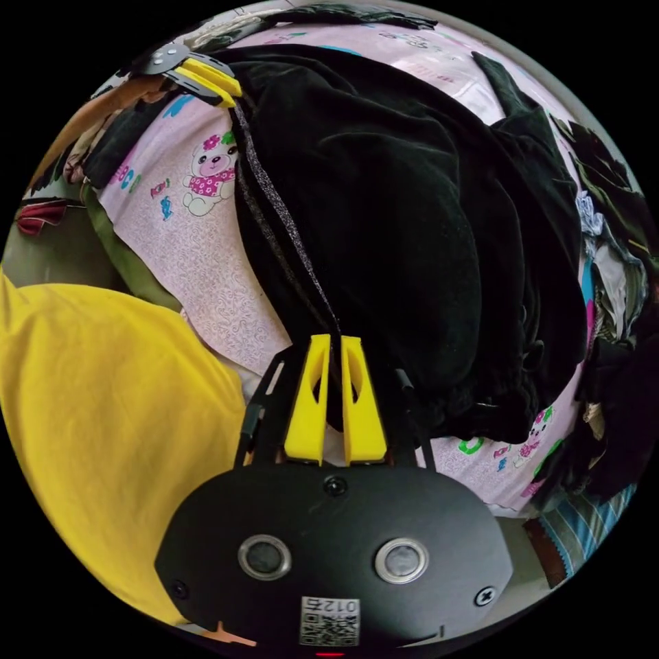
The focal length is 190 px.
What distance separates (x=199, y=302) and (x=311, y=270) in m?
0.152

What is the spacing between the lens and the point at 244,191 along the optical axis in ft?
0.536

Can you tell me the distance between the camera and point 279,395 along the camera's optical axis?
0.258ft

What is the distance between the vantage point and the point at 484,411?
0.691 ft

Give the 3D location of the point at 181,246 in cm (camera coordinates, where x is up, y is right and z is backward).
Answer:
(12.5, -20.5, -20.7)

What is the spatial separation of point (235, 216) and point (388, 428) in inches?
10.45

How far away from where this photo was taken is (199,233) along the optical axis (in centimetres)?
20.5

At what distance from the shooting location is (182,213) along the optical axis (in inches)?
7.73

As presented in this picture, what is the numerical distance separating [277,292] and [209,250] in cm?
11.9

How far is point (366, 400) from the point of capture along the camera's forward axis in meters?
0.076

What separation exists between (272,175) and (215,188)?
111mm

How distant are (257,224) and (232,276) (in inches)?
2.62

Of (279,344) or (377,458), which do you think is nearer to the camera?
(377,458)

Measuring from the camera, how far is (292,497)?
4.0 centimetres

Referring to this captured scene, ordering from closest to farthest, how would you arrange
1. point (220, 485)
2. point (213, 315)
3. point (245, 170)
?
1. point (220, 485)
2. point (245, 170)
3. point (213, 315)

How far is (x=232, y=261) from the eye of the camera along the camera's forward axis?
20.2 centimetres

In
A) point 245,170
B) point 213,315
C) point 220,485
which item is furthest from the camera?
point 213,315

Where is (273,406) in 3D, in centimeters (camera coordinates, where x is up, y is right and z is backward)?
(-2.9, -2.2, -7.4)

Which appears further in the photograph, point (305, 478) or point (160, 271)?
point (160, 271)

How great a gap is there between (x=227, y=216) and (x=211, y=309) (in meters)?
0.121

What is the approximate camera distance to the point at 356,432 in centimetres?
6.5

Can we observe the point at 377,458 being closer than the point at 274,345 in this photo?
Yes

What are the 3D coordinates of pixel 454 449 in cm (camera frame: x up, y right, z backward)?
(-18.2, 20.3, -23.6)
